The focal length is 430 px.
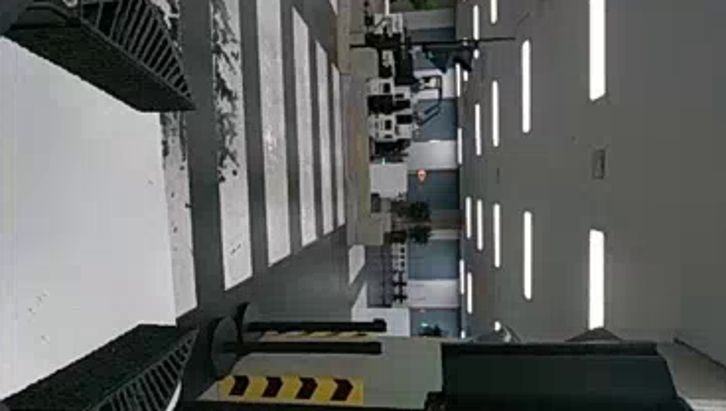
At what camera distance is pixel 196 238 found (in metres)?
2.120

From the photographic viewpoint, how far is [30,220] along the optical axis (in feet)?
1.272

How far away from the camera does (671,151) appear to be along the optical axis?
2.760 metres

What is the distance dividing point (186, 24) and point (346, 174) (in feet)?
15.145

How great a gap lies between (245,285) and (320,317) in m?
2.125

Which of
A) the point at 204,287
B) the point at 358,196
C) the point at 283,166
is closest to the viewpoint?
the point at 204,287

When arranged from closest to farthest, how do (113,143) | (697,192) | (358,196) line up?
(113,143) < (697,192) < (358,196)

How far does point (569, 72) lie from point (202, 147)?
3.914 m

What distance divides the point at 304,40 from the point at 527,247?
4151 millimetres

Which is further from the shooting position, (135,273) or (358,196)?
(358,196)

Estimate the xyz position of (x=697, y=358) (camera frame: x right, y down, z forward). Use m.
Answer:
(1.880, 0.863, 2.439)

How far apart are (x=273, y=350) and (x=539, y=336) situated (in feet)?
14.985

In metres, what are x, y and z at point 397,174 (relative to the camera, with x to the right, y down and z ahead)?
(0.702, -0.626, 8.901)

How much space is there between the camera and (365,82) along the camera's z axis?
8013mm

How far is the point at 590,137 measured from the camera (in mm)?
4001

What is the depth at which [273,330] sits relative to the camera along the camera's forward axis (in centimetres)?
265.4

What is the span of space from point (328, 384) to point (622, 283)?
2.549m

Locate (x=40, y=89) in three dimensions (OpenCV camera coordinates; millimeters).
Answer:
(-320, -115, 413)

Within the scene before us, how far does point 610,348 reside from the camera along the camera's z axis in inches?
56.64

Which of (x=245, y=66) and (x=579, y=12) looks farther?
(x=579, y=12)

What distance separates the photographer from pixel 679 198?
2686 mm

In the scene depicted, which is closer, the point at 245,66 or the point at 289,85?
the point at 245,66

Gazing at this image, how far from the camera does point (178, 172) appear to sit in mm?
1973
